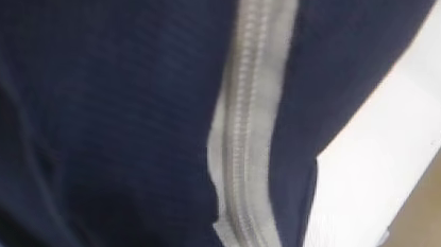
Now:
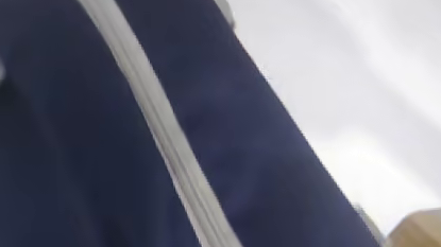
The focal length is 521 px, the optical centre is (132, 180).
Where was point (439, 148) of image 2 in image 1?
out of view
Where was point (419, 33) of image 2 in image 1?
out of view
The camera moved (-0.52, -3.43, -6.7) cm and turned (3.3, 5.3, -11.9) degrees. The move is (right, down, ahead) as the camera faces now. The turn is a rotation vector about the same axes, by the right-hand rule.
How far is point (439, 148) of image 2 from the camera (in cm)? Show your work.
Match in image 1: out of view, so can't triangulate
Depth by eye: about 46.7 cm
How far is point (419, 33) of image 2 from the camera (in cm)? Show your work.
Match in image 1: out of view, so can't triangulate
Depth by eye: about 49.7 cm
